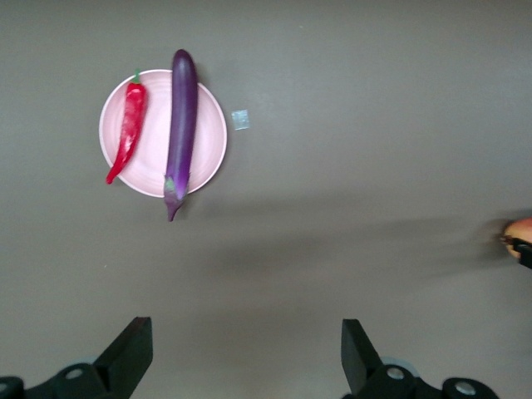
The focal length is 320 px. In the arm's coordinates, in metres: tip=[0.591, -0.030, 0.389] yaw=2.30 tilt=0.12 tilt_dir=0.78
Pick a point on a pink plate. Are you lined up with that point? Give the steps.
Pink plate: pixel (164, 134)
Going straight down, the gripper lands at: (261, 193)
Gap right in the image: about -0.157 m
Gap up in the image: about 0.100 m
Image right, in the arm's axes = (cos(yaw), sin(yaw)) = (cos(2.30), sin(2.30)) = (-0.666, 0.746)
Image up, in the arm's axes = (-sin(yaw), cos(yaw)) = (-0.746, -0.666)
Move = gap right * image right + gap up * image up = -0.157 * (-0.666, 0.746) + 0.100 * (-0.746, -0.666) = (0.030, -0.184) m
Goal = tip + move = (0.591, -0.030) + (0.030, -0.184) = (0.621, -0.214) m
Distance to move = sqrt(0.030^2 + (-0.184)^2) = 0.186 m
Lined up (within 0.02 m)? 0.186 >= 0.02, so no
